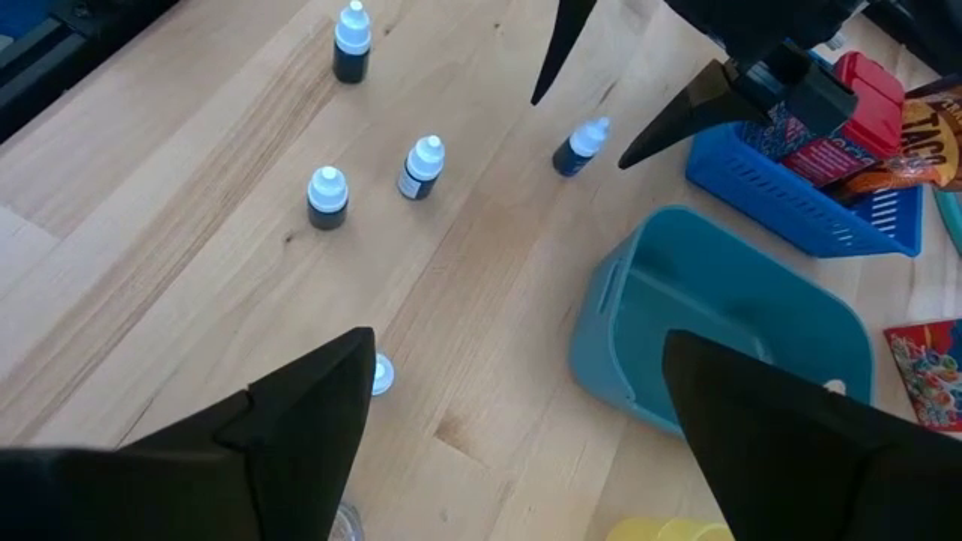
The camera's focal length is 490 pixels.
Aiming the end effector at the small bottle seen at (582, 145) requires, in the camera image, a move up.
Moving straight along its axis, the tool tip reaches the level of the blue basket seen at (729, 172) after 21.2 cm.
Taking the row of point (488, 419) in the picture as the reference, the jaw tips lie above it.
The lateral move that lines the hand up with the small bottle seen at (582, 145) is 4.9 cm to the right.
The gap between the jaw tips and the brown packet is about 34.8 cm.
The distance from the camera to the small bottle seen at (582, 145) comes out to 28.0 cm.
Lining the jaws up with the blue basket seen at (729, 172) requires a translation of 14.7 cm to the right and 0.4 cm up.
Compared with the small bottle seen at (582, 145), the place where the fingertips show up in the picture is lower.
